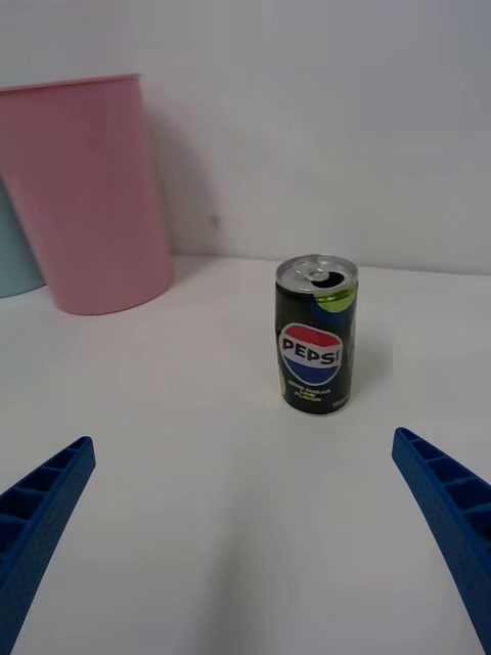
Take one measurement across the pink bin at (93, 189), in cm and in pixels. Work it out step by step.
Real size ≈ 21.8 cm
Edges: (61, 83), (104, 313)
Size in pixels = √((104 − 61)² + (313 − 83)²) = 234 px
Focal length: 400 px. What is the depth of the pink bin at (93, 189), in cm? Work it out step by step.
Distance from the camera = focal length × real size / size in pixels = 400 × 21.8 / 234 = 37.3 cm
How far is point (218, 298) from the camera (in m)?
0.45
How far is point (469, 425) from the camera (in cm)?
26.9
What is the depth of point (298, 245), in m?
0.50
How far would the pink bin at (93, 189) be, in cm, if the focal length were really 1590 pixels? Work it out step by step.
Distance from the camera = focal length × real size / size in pixels = 1590 × 21.8 / 234 = 148.1 cm
